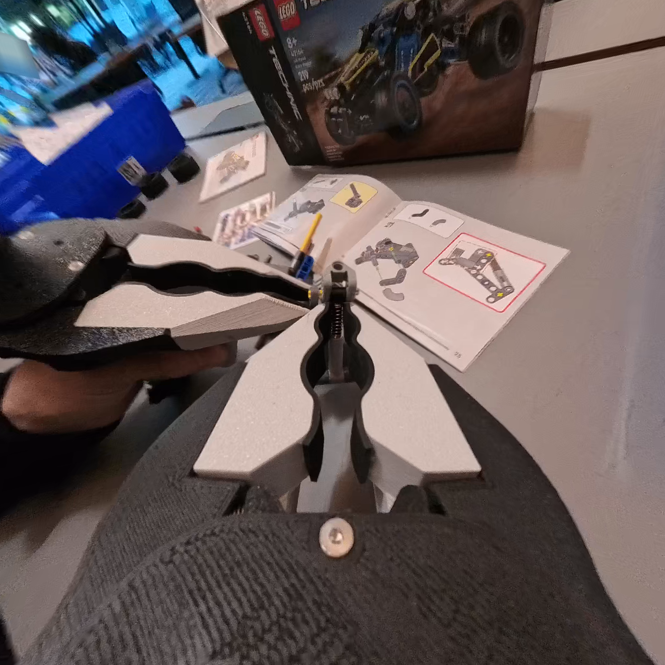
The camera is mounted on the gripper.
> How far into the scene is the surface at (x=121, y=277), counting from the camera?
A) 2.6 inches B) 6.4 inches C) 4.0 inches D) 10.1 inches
B) 6.4 inches
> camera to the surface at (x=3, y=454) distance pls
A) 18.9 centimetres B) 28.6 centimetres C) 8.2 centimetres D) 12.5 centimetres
A) 18.9 centimetres
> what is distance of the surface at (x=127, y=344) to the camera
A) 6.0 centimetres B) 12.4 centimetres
B) 12.4 centimetres
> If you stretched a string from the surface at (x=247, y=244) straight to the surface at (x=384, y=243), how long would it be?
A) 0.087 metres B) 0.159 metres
B) 0.159 metres
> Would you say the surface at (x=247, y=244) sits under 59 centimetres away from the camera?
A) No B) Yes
B) Yes
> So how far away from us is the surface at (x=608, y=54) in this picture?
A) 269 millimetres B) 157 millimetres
A) 269 millimetres
